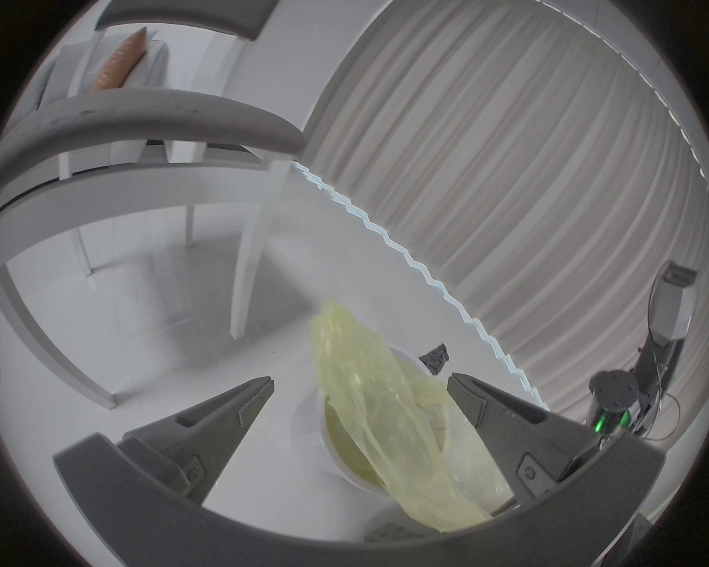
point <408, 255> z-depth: 140cm
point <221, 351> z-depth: 37cm
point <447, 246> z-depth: 123cm
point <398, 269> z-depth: 118cm
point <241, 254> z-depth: 27cm
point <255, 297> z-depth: 52cm
